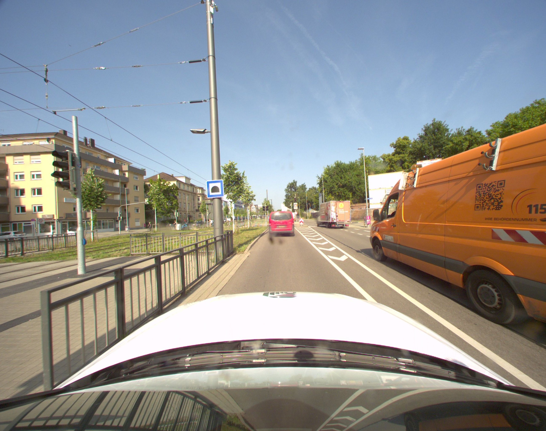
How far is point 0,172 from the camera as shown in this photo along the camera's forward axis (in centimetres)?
3464

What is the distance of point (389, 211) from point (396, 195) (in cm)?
48

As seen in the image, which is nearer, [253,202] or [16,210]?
[253,202]

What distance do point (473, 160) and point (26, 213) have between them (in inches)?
2147

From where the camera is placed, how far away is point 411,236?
465 cm

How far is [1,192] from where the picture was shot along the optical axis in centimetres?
3559

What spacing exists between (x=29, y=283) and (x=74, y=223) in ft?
152

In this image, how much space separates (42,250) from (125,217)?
38538 millimetres

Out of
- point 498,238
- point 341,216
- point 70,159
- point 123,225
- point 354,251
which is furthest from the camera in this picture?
point 123,225

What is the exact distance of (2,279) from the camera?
5895 mm

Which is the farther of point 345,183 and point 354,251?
point 345,183

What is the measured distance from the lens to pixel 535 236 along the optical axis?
2.30m

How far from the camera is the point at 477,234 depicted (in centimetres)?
300

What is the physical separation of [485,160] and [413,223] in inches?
71.9

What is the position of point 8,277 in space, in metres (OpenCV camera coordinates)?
(-8.09, 1.87, 6.17)

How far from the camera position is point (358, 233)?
49.8 feet

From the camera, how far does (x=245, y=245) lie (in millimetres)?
9992

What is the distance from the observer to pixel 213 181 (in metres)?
7.29

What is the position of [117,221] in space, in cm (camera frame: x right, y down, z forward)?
(-3701, 158, 4750)

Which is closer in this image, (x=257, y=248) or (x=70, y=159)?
(x=70, y=159)

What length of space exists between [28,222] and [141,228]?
757 inches

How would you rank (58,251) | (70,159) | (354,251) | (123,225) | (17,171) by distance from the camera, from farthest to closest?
(123,225)
(17,171)
(58,251)
(354,251)
(70,159)

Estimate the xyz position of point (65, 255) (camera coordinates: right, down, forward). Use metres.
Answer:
(-11.00, 2.11, 10.61)
